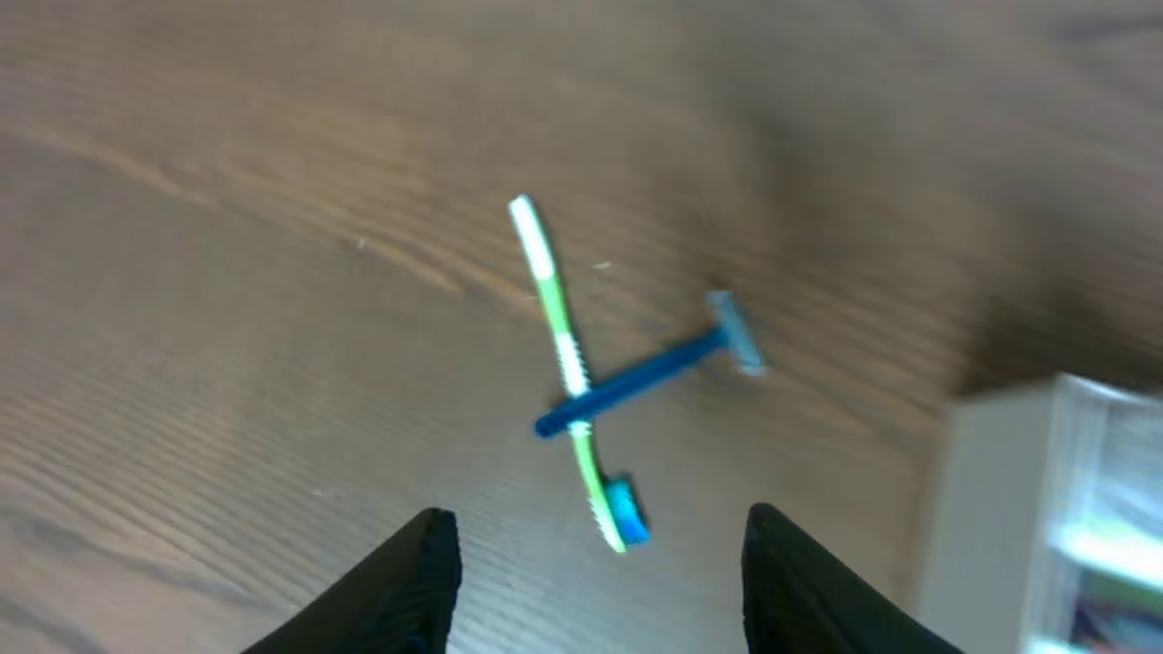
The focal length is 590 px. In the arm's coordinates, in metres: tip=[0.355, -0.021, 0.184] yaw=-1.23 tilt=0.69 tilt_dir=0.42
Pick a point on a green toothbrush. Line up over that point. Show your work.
Green toothbrush: pixel (611, 496)
Spot straight below the gripper: (606, 492)
Gap right in the picture ≈ 0.002 m
Gap up in the picture ≈ -0.002 m
Picture right, in the arm's axes = (cos(yaw), sin(yaw)) = (cos(-1.23), sin(-1.23)) = (0.334, -0.942)
Picture up, in the arm's axes = (-sin(yaw), cos(yaw)) = (0.942, 0.334)
Move = gap right × picture right + gap up × picture up = 0.002 × (0.334, -0.942) + (-0.002) × (0.942, 0.334) = (-0.001, -0.003) m
Goal = tip + move = (0.355, -0.021) + (-0.001, -0.003) = (0.354, -0.024) m
Distance to move = √((-0.001)² + (-0.003)²) = 0.003 m
Already lined up (within 0.02 m)? 0.003 < 0.02, so yes
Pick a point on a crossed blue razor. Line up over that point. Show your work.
Crossed blue razor: pixel (729, 336)
Spot straight below the gripper: (606, 492)
Gap right in the picture ≈ 0.062 m
Gap up in the picture ≈ 0.078 m
Picture right, in the arm's axes = (cos(yaw), sin(yaw)) = (cos(-1.23), sin(-1.23)) = (0.334, -0.942)
Picture up, in the arm's axes = (-sin(yaw), cos(yaw)) = (0.942, 0.334)
Move = gap right × picture right + gap up × picture up = 0.062 × (0.334, -0.942) + 0.078 × (0.942, 0.334) = (0.094, -0.032) m
Goal = tip + move = (0.355, -0.021) + (0.094, -0.032) = (0.449, -0.053) m
Distance to move = √(0.094² + (-0.032)²) = 0.099 m
Already lined up (within 0.02 m)? 0.099 ≥ 0.02, so no
